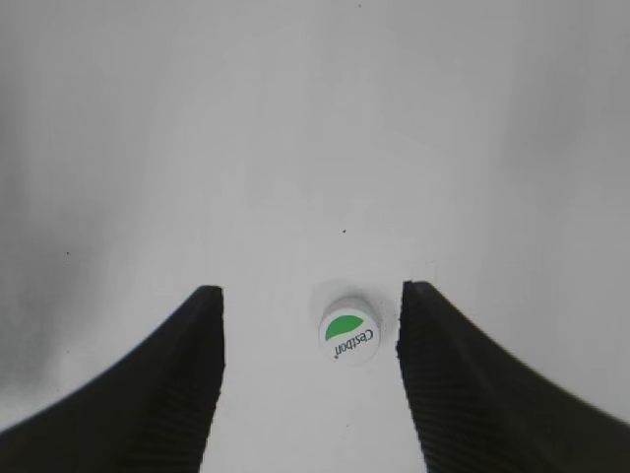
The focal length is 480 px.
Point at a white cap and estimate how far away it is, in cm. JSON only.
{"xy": [348, 329], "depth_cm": 23.7}
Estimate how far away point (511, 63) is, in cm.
22.1
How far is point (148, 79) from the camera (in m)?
0.248
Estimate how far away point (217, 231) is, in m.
0.255
